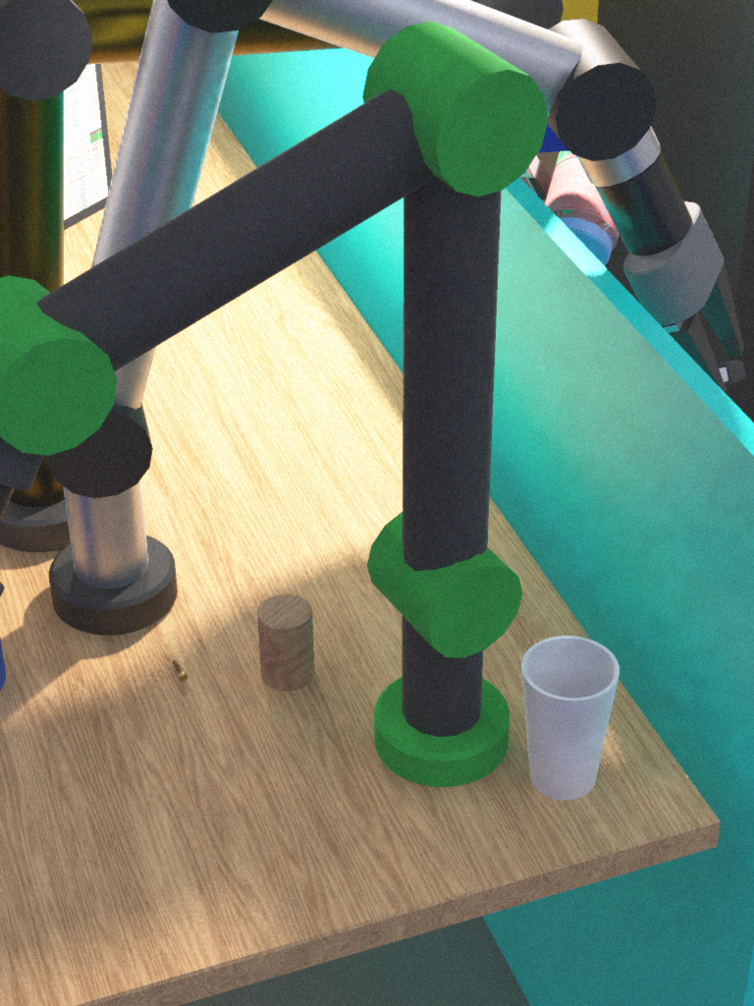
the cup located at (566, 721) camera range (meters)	1.3
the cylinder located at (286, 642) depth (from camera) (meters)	1.5
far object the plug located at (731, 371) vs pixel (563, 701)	plug located at (731, 371)
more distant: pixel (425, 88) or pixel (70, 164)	pixel (70, 164)
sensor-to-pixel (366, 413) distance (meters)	1.8
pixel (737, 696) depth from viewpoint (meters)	1.4
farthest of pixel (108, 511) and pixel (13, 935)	pixel (108, 511)
